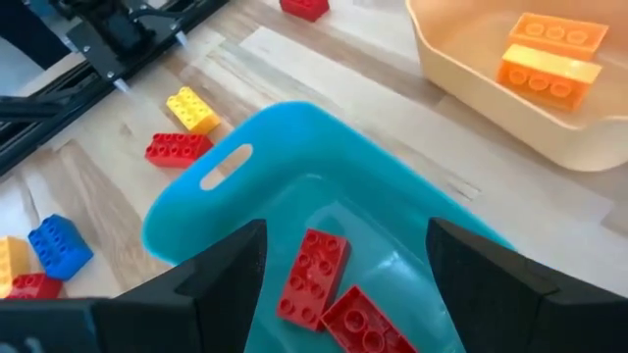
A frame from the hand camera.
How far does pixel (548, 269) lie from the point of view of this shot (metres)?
0.069m
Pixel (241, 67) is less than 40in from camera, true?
Yes
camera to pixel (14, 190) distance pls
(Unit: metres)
0.385m
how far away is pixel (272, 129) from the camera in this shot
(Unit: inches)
9.4in
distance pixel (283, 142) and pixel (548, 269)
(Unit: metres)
0.201m
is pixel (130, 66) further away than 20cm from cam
Yes
